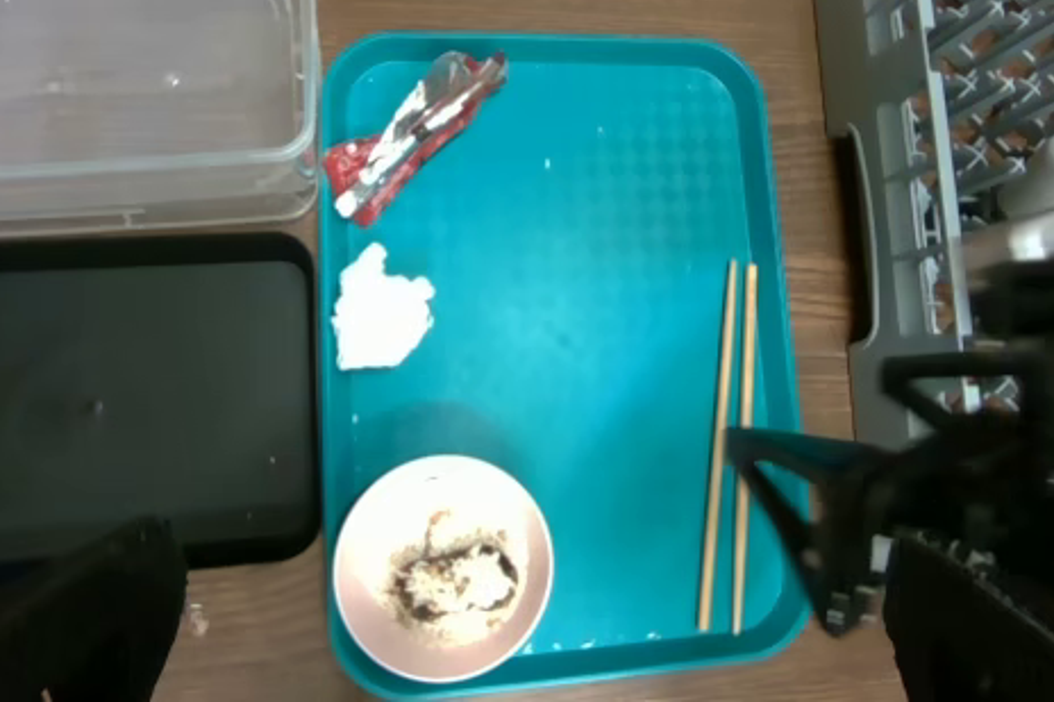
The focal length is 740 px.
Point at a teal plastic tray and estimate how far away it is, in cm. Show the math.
Position in the image: (578, 214)
Edges: (320, 370), (792, 348)
Size in the image = sqrt((792 - 320)**2 + (370 - 348)**2) = 473 px
Physical size ~ 30.6 cm
Depth = focal length * physical size / size in the image = 740 * 30.6 / 473 = 47.9 cm
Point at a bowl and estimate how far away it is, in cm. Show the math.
Position in the image: (453, 485)
Edges: (363, 649), (524, 489)
Size in the image = sqrt((524 - 363)**2 + (649 - 489)**2) = 227 px
Physical size ~ 12.1 cm
Depth = focal length * physical size / size in the image = 740 * 12.1 / 227 = 39.4 cm
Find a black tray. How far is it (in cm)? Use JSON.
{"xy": [64, 391], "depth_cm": 43.1}
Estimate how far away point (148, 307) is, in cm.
44.5
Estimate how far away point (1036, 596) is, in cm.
7.3
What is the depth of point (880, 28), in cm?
49.0
